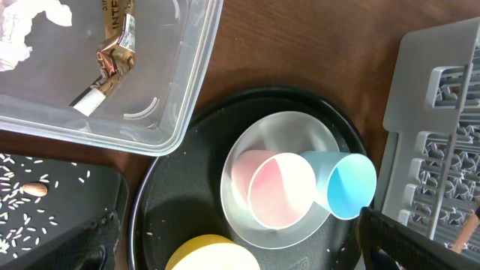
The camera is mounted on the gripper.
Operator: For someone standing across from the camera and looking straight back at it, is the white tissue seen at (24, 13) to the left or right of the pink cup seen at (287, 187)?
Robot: Right
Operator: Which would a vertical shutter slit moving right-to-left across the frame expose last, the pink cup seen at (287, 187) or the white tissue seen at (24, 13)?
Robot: The white tissue
